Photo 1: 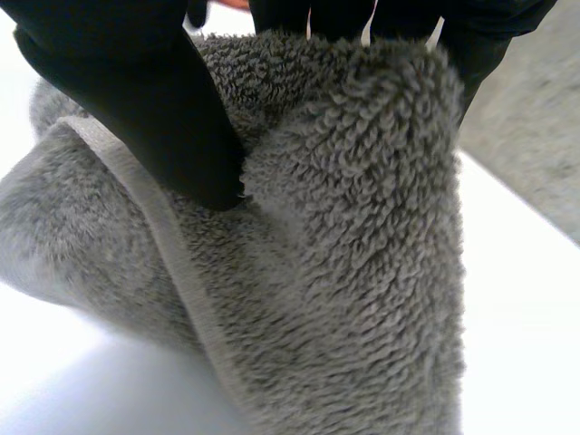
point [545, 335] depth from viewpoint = 0.299 metres
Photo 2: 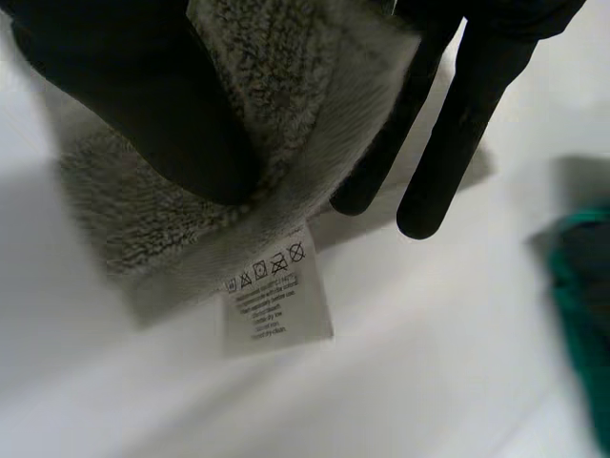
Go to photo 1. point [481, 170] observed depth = 0.608 metres
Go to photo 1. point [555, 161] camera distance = 0.563 metres
